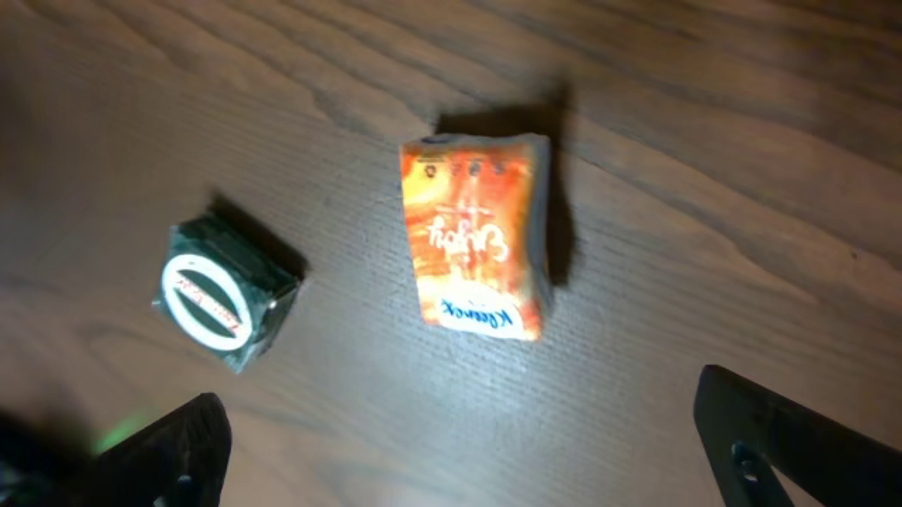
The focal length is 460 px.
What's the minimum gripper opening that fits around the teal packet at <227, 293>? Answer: 6.7 centimeters
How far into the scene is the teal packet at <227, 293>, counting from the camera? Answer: 22.6 centimeters
